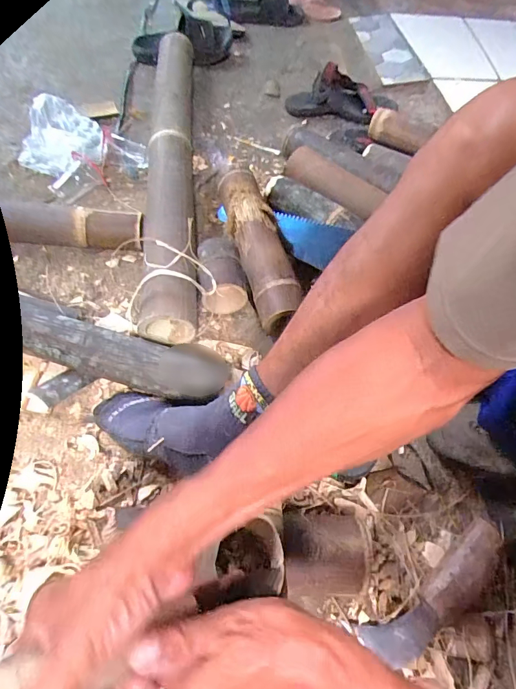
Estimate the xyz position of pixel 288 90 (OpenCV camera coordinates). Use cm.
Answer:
(7.6, -63.8, 102.5)

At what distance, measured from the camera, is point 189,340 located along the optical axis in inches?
23.65

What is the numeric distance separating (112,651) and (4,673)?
0.059 metres

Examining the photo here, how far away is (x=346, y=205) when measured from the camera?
71.0 cm

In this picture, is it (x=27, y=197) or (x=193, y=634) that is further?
(x=27, y=197)

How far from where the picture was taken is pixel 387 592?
1.514 feet

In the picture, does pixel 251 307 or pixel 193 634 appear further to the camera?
pixel 251 307

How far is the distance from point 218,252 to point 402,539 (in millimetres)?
458

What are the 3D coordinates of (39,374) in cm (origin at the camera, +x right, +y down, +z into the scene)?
(-29.1, 4.0, 54.3)

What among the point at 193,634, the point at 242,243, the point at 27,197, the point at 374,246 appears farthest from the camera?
the point at 27,197

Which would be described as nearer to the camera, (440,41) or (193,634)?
(193,634)

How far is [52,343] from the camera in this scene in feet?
1.667

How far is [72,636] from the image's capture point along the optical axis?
0.230m

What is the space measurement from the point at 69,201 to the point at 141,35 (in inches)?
23.89

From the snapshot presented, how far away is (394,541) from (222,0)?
4.805 feet

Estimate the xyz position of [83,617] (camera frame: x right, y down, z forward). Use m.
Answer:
(-0.102, 0.158, 0.236)

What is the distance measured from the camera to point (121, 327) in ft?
1.992

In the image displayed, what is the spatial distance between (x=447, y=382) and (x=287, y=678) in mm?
208

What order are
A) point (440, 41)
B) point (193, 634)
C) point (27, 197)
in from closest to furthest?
point (193, 634) < point (27, 197) < point (440, 41)

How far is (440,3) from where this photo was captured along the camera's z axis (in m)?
1.537

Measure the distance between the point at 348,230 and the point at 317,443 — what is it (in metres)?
0.495

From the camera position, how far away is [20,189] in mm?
754

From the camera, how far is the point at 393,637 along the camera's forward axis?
43.5cm
